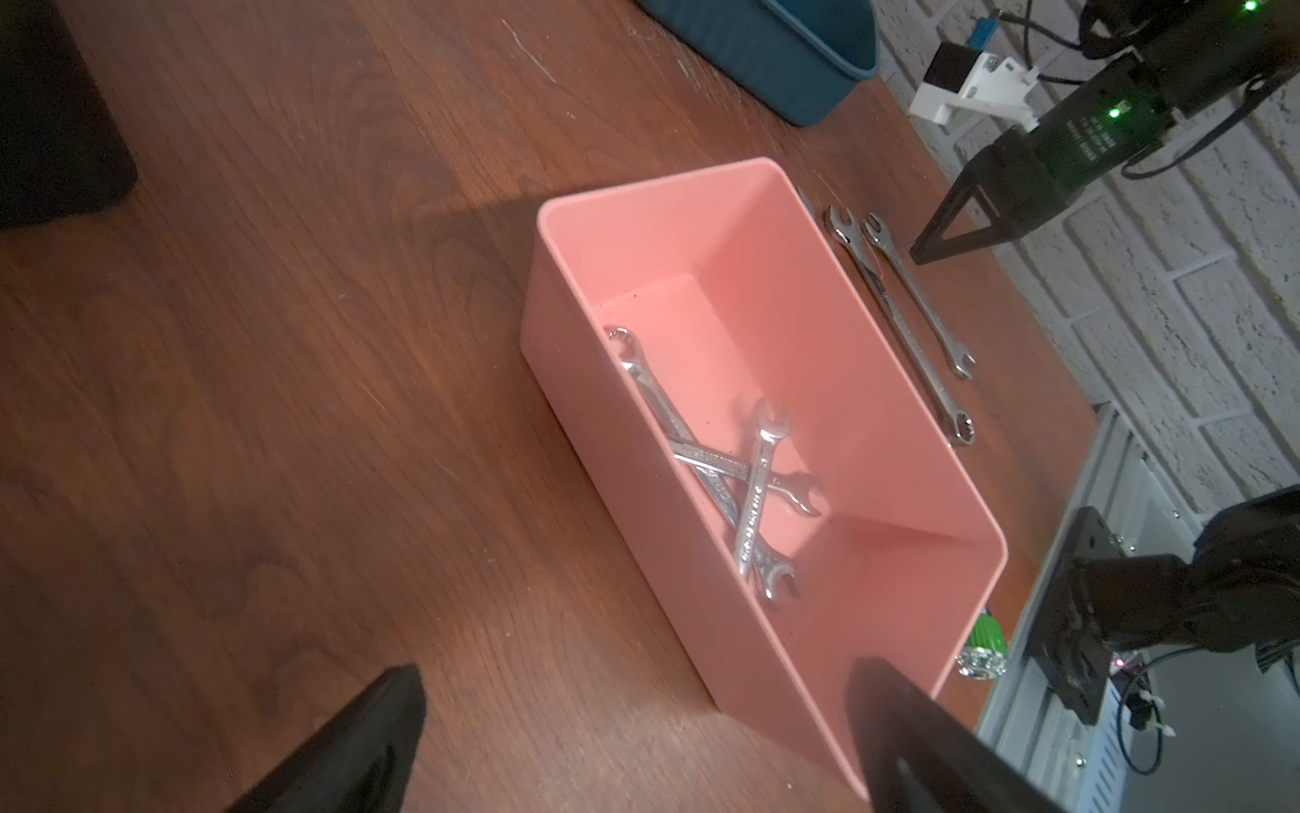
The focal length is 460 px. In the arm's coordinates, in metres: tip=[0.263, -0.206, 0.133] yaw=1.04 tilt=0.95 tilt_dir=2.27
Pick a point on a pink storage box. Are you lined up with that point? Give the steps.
Pink storage box: at (697, 258)
Going straight down, the gripper lands at: (524, 643)
Gap right in the picture ≈ 0.087 m
Gap up in the picture ≈ 0.211 m
Picture right, in the arm's axes = (cos(yaw), sin(yaw)) = (cos(1.04), sin(1.04)) = (0.506, 0.862)
Picture up, in the arm's axes = (-sin(yaw), cos(yaw)) = (-0.862, 0.506)
Move = gap right × picture right + gap up × picture up = 0.087 × (0.506, 0.862) + 0.211 × (-0.862, 0.506) = (-0.138, 0.182) m
Target = tip + move = (0.263, -0.206) + (-0.138, 0.182) = (0.125, -0.024) m
Distance to move = √((-0.138)² + 0.182²) = 0.228 m
Lined up (within 0.02 m)? 0.228 ≥ 0.02, so no
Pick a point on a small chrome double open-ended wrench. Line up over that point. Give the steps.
Small chrome double open-ended wrench: at (774, 566)
Going straight down, the gripper lands at: (524, 643)
Gap right in the picture ≈ 0.138 m
Gap up in the picture ≈ 0.034 m
Picture right, in the arm's axes = (cos(yaw), sin(yaw)) = (cos(1.04), sin(1.04)) = (0.506, 0.862)
Picture up, in the arm's axes = (-sin(yaw), cos(yaw)) = (-0.862, 0.506)
Move = gap right × picture right + gap up × picture up = 0.138 × (0.506, 0.862) + 0.034 × (-0.862, 0.506) = (0.041, 0.136) m
Target = tip + move = (0.263, -0.206) + (0.041, 0.136) = (0.304, -0.070) m
Distance to move = √(0.041² + 0.136²) = 0.142 m
Lined up before moving (within 0.02 m)? 0.142 ≥ 0.02, so no
